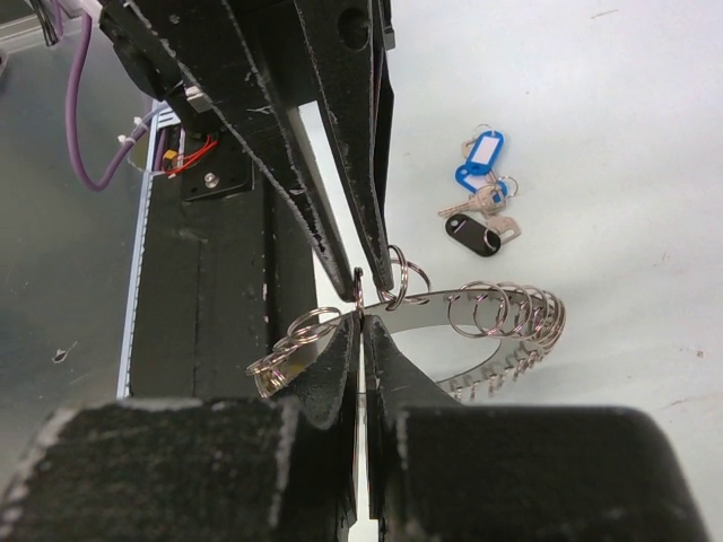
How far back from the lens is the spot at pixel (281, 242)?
Maybe 39.2 cm.
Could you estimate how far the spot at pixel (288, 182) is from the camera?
Around 12.7 cm.
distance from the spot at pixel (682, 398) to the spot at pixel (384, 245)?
That's roughly 24.5 cm.
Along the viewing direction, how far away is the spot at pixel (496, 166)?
Approximately 37.4 cm.
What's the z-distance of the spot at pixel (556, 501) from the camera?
That's 3.0 cm.
